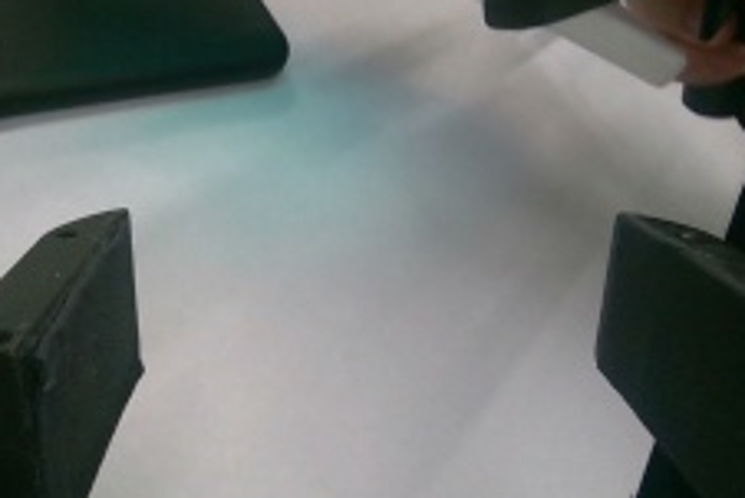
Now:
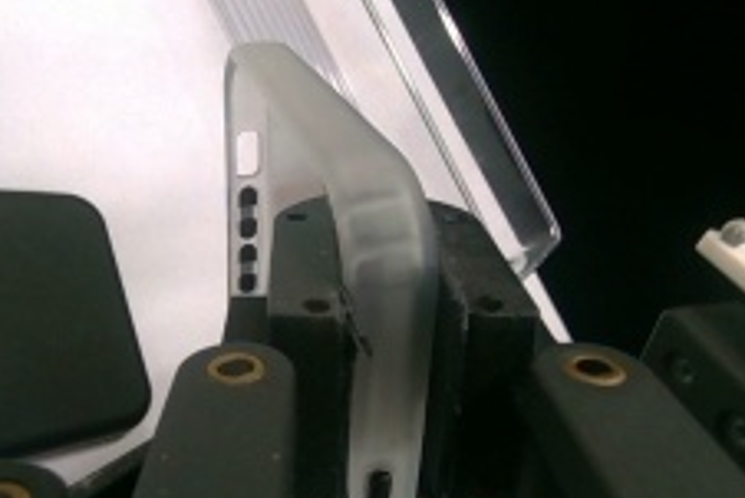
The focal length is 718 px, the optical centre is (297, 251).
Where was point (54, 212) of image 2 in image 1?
out of view
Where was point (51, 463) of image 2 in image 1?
[212, 98]
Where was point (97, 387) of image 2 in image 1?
[234, 35]
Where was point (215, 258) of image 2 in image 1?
out of view
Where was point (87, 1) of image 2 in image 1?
out of view
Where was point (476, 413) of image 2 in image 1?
on the gripper
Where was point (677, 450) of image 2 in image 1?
on the gripper
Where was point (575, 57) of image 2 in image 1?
out of view
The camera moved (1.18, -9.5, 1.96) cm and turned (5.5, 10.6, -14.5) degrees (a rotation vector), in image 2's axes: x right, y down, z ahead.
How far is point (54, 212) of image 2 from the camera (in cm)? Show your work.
Match in image 1: out of view, so can't triangulate
Depth ≈ 22.2 cm
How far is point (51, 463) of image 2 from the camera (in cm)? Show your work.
Match in image 1: (212, 98)
Lens distortion: small
Without the rotation = (212, 98) rotated by (-5.5, -10.6, 14.5) degrees = (111, 131)
Shift in y = 131 - 463 = -332 px
Pixels from centre = 131 - 251 = -120 px
Depth = (focal length · move down - pixels from centre · move ahead) / shift = (718 · (-9.5) - (-120) · 1.96) / (-332) = (-6821 - (-235.2)) / (-332) = -6585.8 / (-332) = 19.8 cm
